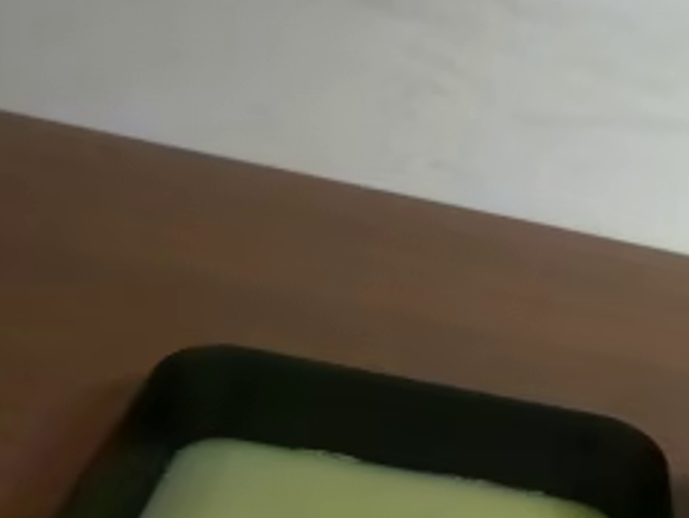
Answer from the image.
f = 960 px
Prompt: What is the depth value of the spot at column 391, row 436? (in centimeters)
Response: 37.3 cm.

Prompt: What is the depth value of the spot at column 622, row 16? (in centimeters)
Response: 56.2 cm.

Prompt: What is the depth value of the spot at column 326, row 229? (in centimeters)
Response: 58.2 cm.

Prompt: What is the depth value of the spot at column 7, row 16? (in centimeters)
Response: 65.0 cm.

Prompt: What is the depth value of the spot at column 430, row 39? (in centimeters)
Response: 59.4 cm.

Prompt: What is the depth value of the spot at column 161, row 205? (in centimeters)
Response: 58.2 cm.

